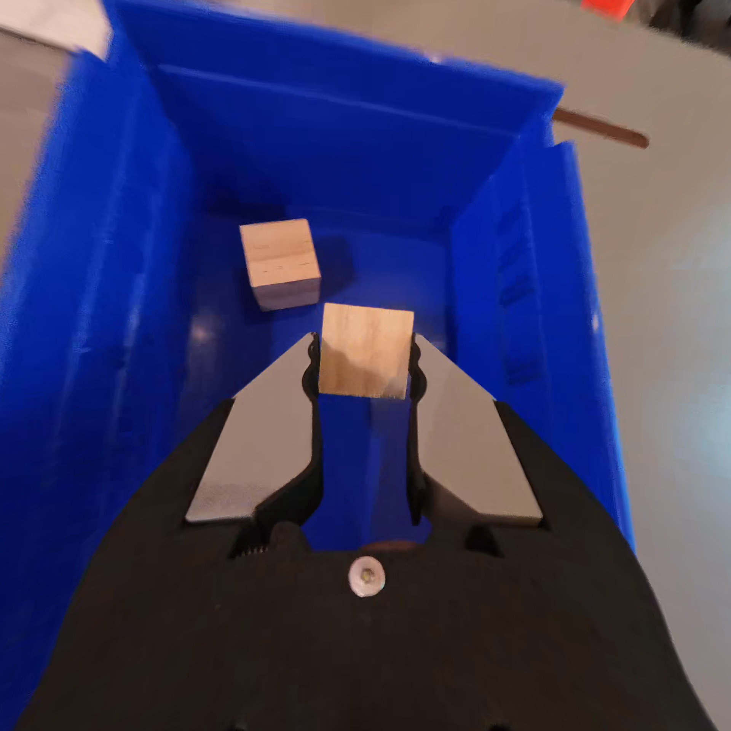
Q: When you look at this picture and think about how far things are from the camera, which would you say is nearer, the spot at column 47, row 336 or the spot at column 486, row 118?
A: The spot at column 47, row 336
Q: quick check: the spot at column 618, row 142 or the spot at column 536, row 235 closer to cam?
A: The spot at column 536, row 235
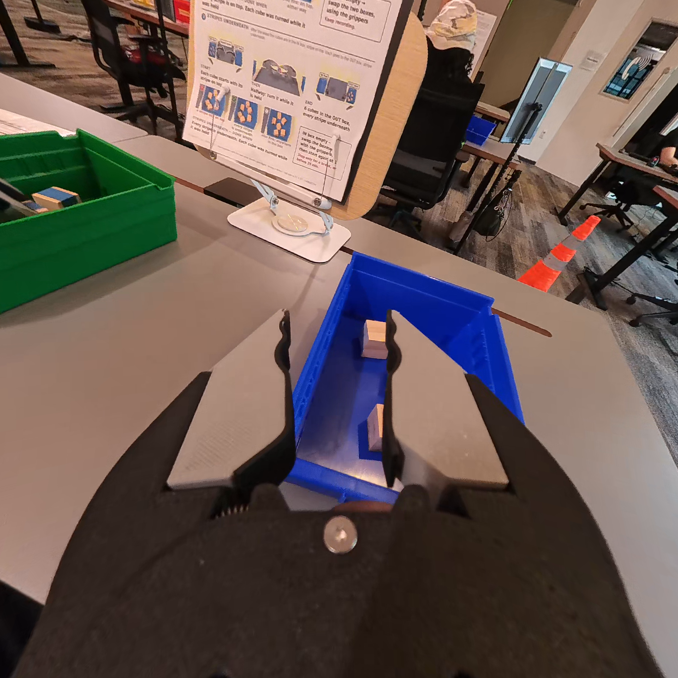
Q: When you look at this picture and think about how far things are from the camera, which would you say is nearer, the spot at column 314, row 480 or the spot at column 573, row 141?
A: The spot at column 314, row 480
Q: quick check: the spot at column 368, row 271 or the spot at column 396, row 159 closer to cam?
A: The spot at column 368, row 271
